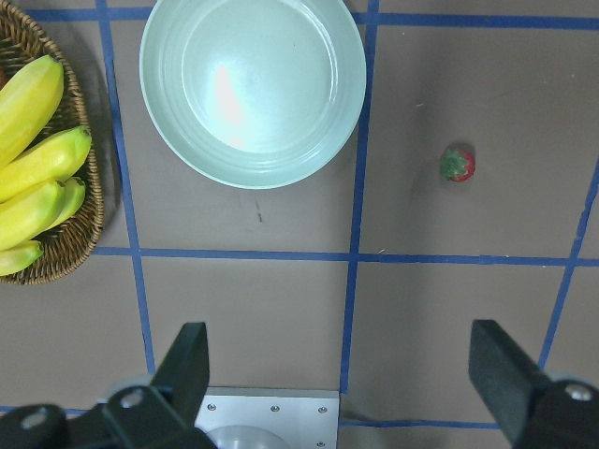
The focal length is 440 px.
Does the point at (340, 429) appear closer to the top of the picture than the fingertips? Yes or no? no
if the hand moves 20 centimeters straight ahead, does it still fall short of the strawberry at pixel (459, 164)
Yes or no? yes
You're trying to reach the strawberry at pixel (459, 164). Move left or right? right
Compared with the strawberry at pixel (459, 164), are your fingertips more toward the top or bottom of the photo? bottom
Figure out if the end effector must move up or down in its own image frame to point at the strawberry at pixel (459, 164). up
